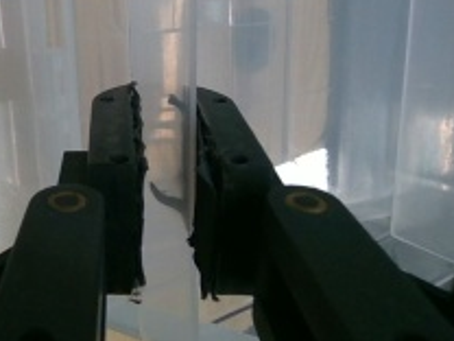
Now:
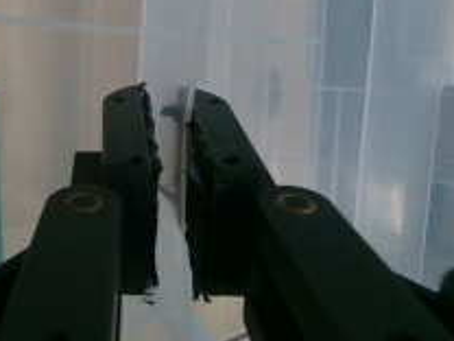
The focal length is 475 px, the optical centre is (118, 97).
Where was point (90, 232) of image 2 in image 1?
on the gripper
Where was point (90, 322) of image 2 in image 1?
on the gripper
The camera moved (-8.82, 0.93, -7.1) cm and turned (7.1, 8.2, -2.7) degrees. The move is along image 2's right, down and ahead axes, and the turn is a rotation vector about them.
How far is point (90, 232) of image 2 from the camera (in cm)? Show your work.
In image 1: it moves with the camera, so can't triangulate
Depth ≈ 6.8 cm
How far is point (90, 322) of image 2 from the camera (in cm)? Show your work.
In image 1: it moves with the camera, so can't triangulate
Depth ≈ 5.2 cm
